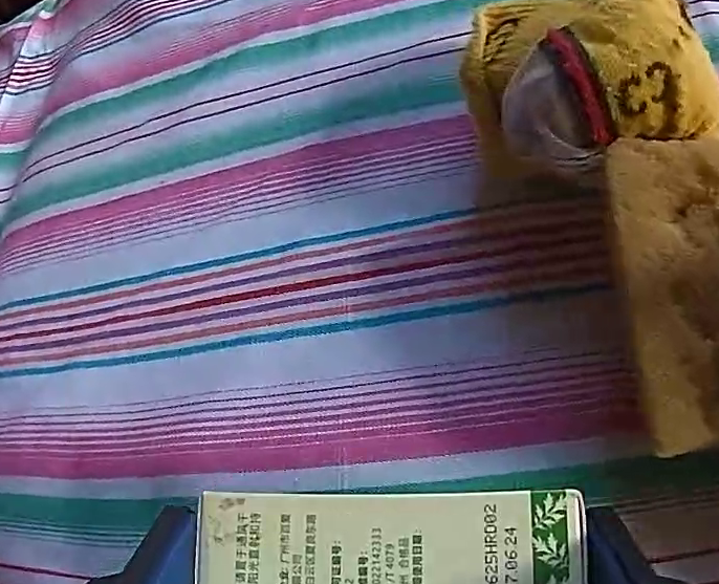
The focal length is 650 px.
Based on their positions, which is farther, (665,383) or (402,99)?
(402,99)

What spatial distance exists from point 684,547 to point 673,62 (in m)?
0.11

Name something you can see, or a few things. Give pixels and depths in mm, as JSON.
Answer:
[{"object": "striped bed sheet", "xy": [297, 258], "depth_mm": 200}, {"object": "rolled yellow sock", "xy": [595, 82], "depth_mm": 138}, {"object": "small green-and-white carton", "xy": [390, 575], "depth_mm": 102}, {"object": "sponge", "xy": [715, 301], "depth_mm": 118}]

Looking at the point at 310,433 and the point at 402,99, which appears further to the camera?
the point at 402,99

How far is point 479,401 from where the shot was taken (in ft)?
0.52

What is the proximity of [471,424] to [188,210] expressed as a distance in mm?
129

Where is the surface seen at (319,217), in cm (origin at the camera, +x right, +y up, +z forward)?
(-1.3, 2.4, 20.4)

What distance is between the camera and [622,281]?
0.424 ft

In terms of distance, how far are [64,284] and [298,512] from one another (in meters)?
0.17

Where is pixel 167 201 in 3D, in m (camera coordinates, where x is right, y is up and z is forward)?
(-0.072, 0.034, 0.232)

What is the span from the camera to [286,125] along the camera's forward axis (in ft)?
0.75

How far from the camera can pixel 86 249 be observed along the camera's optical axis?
0.24m

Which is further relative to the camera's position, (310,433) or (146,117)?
(146,117)

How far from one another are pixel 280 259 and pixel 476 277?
0.206ft

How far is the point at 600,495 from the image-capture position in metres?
0.14

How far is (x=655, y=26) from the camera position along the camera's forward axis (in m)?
0.14

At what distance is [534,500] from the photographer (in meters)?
0.10

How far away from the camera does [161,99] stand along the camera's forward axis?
0.26 meters
